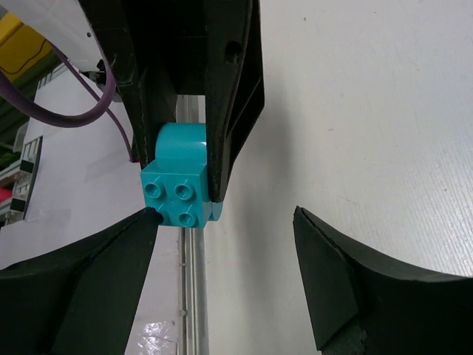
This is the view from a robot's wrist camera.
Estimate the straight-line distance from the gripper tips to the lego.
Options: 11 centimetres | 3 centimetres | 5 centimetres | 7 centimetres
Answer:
3 centimetres
